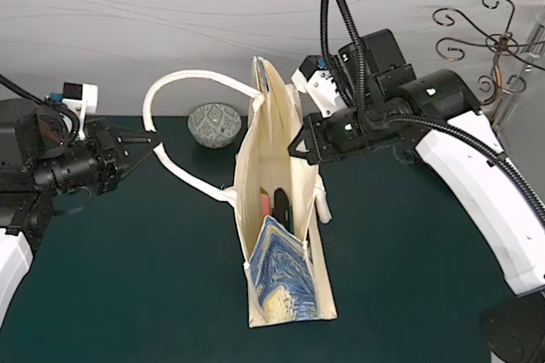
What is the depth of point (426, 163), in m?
0.557
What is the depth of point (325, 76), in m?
0.711
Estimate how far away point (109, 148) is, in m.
0.644
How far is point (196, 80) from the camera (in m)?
0.757
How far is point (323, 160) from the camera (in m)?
0.684
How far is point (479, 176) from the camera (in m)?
0.516
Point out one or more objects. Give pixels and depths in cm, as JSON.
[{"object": "copper jewelry stand black base", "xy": [506, 42], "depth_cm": 91.2}]
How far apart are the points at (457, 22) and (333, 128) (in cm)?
43.5
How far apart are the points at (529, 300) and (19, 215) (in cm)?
50.5
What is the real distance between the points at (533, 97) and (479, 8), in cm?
22.2
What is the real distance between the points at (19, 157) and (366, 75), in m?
0.405
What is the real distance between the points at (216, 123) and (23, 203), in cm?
69.4
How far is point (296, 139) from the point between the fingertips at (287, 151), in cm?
3.6
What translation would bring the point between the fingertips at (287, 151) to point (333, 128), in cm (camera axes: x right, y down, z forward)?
4.7, -2.8, -11.0
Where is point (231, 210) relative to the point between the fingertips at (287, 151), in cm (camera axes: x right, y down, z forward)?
-8.4, 8.1, -8.5
